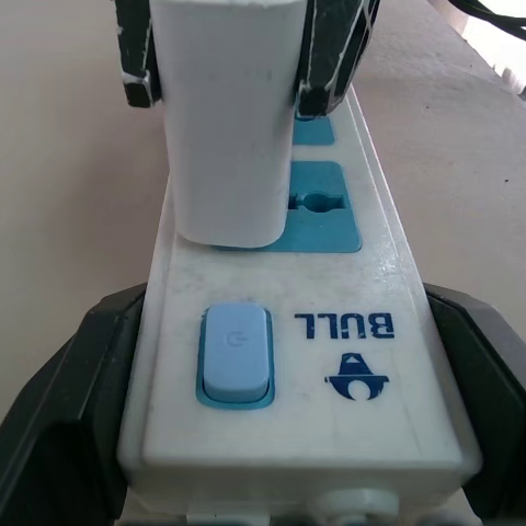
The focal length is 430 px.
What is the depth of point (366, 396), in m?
0.074
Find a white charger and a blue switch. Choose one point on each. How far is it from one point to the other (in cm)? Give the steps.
White charger: at (226, 121), depth ≈ 7.1 cm
Blue switch: at (238, 354), depth ≈ 7.6 cm
Offset in the image plane ≈ 3.9 cm
Depth offset = 7.6 − 7.1 = 0.5 cm
Distance = √(offset in the image plane² + depth offset²) = √(3.9² + 0.5²) = 3.9 cm
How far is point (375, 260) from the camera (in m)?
0.096
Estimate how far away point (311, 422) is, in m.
0.071
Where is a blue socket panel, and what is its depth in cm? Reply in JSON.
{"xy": [326, 213], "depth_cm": 10.6}
